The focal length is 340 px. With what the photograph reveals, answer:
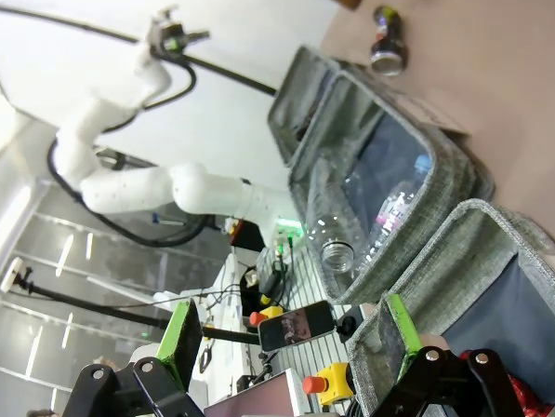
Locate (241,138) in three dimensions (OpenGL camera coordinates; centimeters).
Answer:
(-17.6, 34.1, -161.9)

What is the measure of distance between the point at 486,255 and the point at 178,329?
293 mm

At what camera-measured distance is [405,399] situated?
0.07 m

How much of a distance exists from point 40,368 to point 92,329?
624mm

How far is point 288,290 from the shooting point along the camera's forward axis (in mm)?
980

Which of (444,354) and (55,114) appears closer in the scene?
(444,354)

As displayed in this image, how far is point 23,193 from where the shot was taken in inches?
108.46

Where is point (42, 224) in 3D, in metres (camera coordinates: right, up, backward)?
(-2.358, -0.159, -2.832)

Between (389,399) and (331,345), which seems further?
(331,345)

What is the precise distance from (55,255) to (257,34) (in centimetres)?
282.9

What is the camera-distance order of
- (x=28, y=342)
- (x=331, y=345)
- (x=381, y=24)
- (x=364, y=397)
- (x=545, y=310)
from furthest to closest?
1. (x=28, y=342)
2. (x=331, y=345)
3. (x=381, y=24)
4. (x=364, y=397)
5. (x=545, y=310)

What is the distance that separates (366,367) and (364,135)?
0.37m

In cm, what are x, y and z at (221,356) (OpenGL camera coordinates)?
(-19.7, -51.7, -110.6)

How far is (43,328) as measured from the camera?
2.33 m

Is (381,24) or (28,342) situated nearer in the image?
(381,24)

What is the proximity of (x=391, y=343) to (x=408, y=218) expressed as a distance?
0.715 feet

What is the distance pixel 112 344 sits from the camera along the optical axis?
2599 mm

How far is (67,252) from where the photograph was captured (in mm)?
2873

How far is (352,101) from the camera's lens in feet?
1.75

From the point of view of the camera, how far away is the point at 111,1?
1043 millimetres

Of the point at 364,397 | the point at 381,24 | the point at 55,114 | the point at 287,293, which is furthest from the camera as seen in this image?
the point at 55,114

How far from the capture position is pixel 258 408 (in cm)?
74.7

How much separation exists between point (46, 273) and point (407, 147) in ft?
10.70
